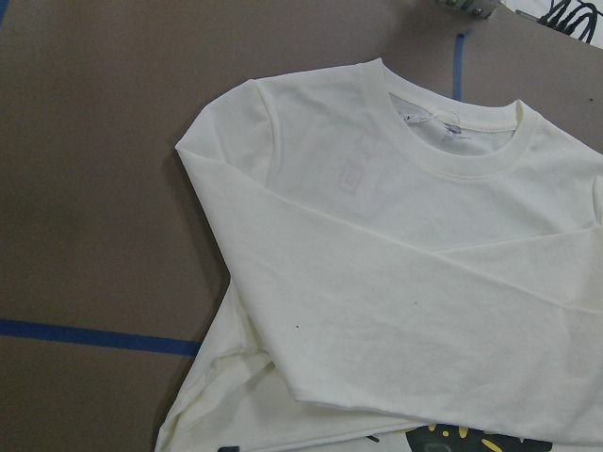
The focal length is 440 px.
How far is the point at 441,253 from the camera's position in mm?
392

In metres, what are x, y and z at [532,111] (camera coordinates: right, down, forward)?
(0.248, -0.126, 0.470)

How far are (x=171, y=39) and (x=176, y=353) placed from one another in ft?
0.809

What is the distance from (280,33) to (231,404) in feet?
1.016

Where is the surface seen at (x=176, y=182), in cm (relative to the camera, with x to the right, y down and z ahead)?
(-9.5, -3.5, 33.1)

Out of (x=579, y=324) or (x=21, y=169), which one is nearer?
(x=21, y=169)

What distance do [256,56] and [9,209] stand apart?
0.733ft

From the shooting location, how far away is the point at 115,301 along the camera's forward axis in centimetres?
29.8

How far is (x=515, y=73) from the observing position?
47.5cm

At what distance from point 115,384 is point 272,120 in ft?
0.760

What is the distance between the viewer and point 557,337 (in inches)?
16.16

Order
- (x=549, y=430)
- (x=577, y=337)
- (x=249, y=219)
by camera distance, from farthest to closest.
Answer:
(x=577, y=337) > (x=549, y=430) > (x=249, y=219)

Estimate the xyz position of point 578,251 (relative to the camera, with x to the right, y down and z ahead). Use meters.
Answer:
(0.283, 0.024, 0.447)

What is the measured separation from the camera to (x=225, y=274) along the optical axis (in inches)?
12.91

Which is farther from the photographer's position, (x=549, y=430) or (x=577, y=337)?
(x=577, y=337)

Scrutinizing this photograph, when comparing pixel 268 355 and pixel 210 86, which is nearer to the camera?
pixel 268 355

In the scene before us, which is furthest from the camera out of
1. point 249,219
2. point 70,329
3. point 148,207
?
point 249,219

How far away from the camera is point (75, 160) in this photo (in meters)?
0.311

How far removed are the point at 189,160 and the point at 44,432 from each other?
0.203 meters

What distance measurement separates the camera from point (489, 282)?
15.83 inches

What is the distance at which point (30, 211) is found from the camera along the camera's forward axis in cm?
29.4

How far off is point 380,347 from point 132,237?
207 mm

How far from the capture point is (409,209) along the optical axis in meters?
0.392
